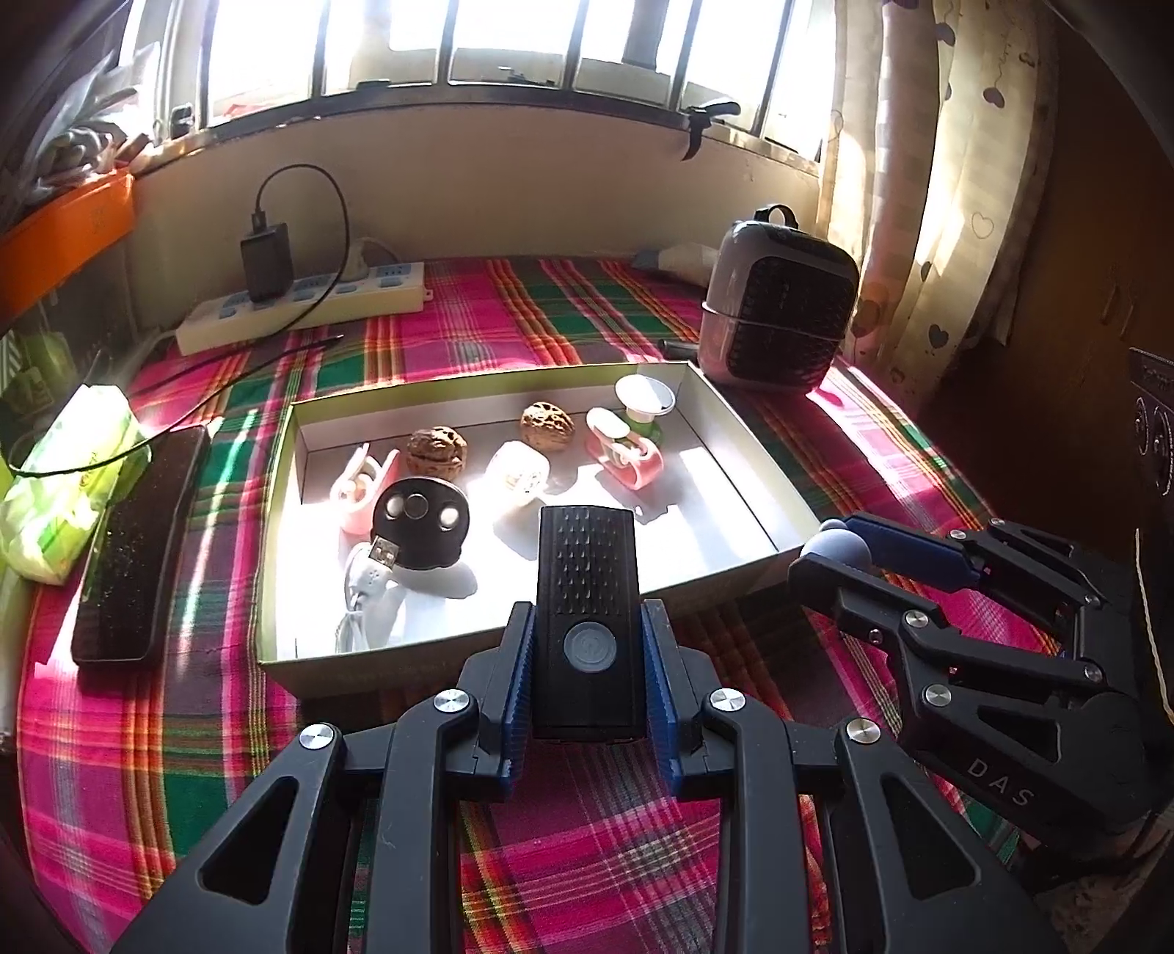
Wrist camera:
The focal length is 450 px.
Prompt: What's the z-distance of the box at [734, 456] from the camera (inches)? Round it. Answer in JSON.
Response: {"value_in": 10}

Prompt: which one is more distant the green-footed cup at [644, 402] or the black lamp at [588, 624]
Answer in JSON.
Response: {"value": "green-footed cup"}

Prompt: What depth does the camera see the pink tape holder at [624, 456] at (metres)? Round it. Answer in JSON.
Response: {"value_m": 0.23}

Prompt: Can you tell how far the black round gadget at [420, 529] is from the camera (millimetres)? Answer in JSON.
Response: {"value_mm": 185}

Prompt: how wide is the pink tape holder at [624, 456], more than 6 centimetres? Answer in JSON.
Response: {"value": false}

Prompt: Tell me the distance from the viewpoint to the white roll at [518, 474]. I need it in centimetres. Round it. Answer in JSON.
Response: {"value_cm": 20}

